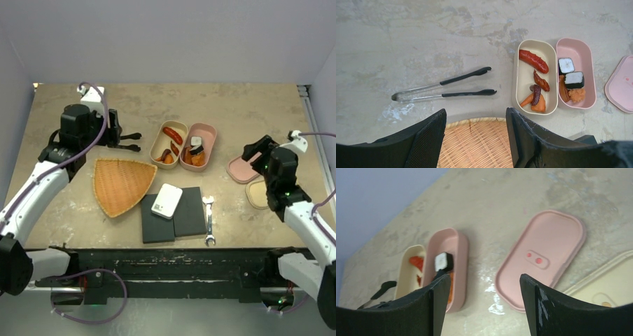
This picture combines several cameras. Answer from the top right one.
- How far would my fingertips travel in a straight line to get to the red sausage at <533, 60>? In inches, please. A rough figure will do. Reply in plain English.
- Approximately 11 inches.
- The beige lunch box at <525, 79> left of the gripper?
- no
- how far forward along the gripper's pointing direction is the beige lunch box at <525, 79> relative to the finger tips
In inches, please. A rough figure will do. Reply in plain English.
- That'd be 8 inches.
